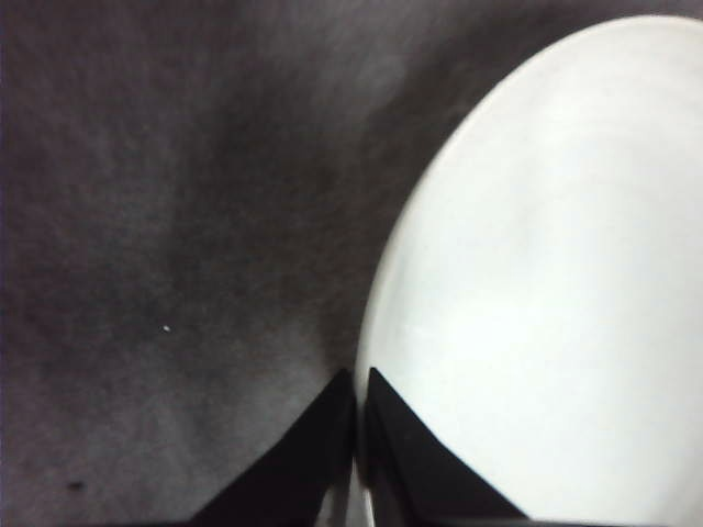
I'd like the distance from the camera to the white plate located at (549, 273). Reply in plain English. It's 14.9 cm away.
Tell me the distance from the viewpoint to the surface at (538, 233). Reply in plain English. About 14.5 cm.
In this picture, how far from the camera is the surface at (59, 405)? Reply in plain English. I'd say 12.9 cm.
